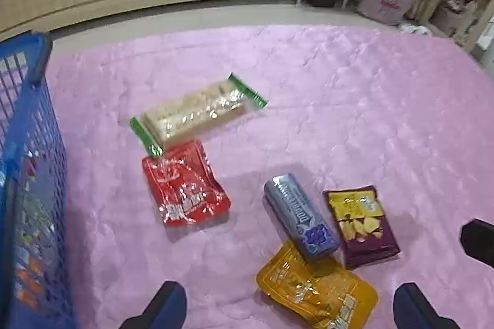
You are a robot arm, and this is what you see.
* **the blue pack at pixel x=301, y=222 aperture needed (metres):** 0.031
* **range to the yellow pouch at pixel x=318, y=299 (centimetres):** 22.6
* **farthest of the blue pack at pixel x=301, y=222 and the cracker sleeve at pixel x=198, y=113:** cracker sleeve
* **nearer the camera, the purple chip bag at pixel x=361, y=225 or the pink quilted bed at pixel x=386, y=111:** purple chip bag
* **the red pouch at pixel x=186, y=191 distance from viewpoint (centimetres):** 25.4
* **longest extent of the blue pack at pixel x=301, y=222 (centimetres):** 7.9
